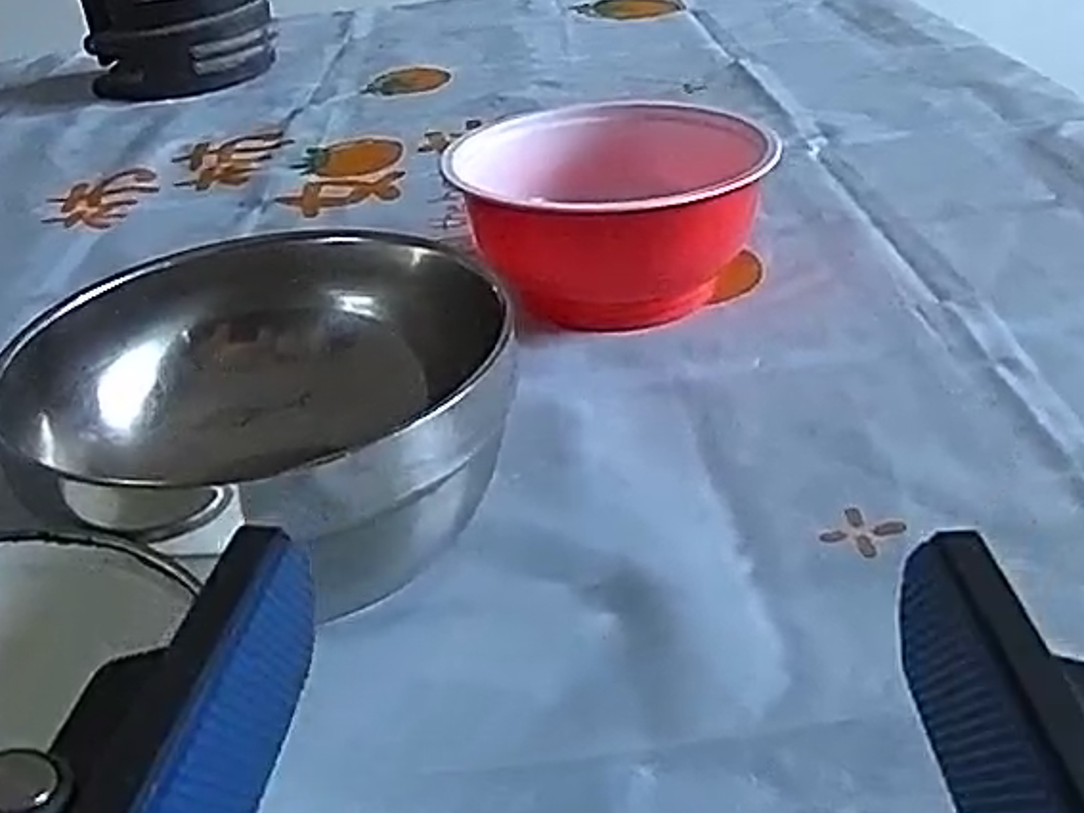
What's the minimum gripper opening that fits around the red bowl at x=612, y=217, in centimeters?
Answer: roughly 9.0 centimeters
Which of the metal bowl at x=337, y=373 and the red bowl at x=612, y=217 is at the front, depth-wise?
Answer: the metal bowl
